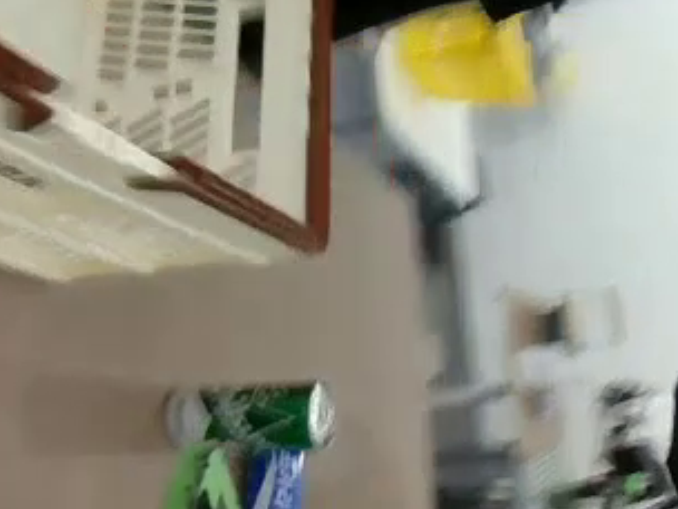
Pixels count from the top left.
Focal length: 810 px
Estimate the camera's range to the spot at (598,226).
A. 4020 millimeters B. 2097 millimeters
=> A
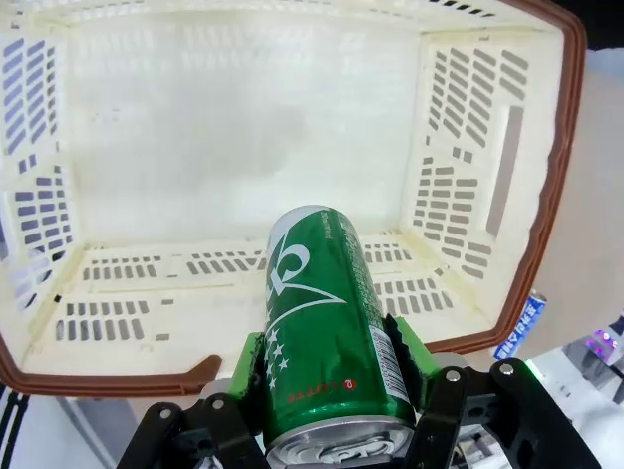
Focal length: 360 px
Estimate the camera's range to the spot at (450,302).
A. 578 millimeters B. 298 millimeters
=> B
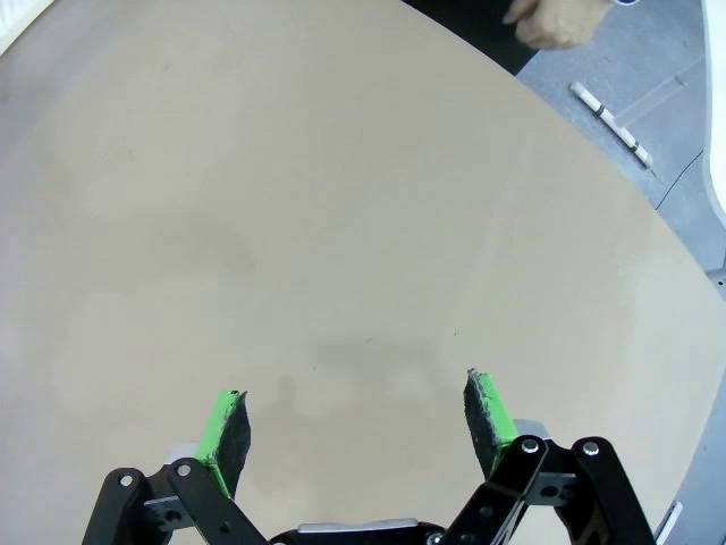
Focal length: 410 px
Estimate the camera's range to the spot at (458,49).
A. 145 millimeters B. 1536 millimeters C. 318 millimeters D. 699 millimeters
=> C
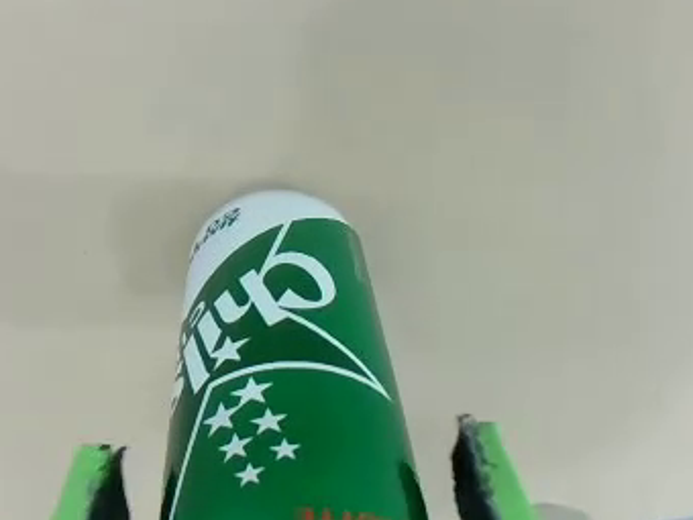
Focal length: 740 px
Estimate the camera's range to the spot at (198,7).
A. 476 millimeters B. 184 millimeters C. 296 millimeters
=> B
